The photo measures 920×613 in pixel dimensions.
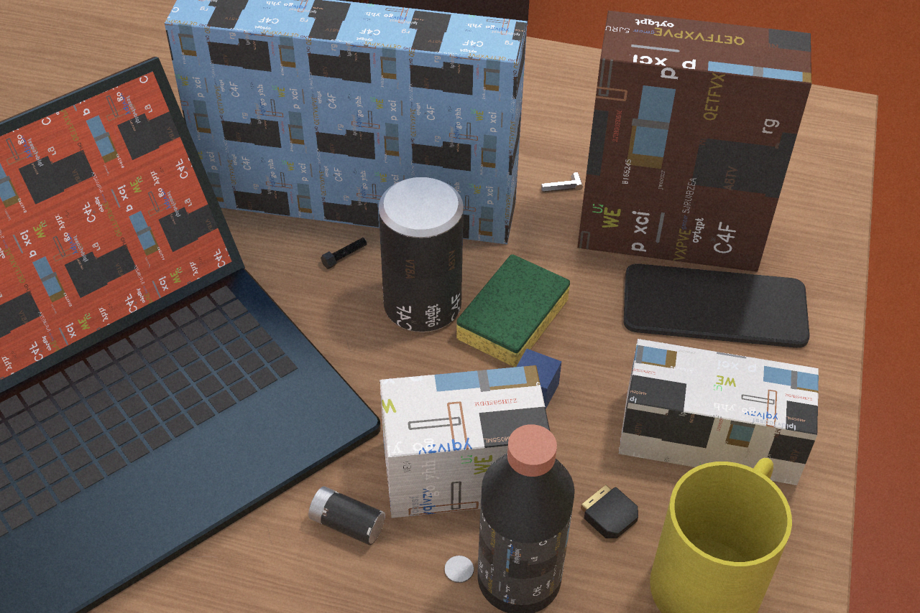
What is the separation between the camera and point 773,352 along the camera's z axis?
3.361 ft

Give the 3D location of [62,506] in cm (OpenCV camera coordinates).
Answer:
(-29.1, 14.7, 90.6)

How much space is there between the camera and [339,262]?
3.559 feet

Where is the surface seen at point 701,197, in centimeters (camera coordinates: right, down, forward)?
(20.0, -9.1, 102.8)

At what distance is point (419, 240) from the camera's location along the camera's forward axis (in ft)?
3.100

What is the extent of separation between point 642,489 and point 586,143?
15.41 inches

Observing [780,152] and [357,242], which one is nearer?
[780,152]

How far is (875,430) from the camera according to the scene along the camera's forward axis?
1.908 meters

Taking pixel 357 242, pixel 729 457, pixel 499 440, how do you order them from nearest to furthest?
pixel 499 440
pixel 729 457
pixel 357 242

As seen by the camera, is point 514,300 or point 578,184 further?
point 578,184

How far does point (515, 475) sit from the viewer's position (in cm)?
76.9

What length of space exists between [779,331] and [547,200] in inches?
9.67

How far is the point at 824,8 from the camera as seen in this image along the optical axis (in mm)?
2620

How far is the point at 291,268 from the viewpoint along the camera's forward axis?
3.540ft

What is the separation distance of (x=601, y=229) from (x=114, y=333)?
0.420 m

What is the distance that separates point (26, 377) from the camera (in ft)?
3.221

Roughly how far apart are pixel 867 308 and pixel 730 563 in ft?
4.577
